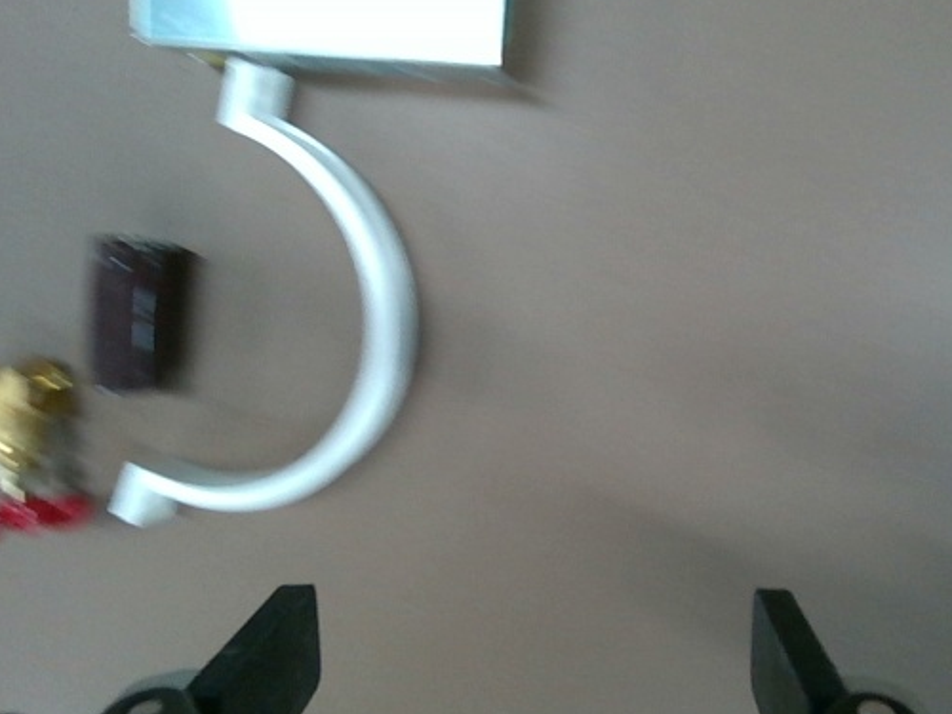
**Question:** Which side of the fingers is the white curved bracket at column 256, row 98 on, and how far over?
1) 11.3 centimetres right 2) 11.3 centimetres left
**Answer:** 2)

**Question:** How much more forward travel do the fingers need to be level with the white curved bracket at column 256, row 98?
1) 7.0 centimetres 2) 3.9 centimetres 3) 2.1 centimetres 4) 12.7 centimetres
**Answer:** 4)

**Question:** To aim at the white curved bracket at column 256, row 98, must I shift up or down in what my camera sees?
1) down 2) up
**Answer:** 2)

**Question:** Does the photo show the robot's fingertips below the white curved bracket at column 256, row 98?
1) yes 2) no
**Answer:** 1)

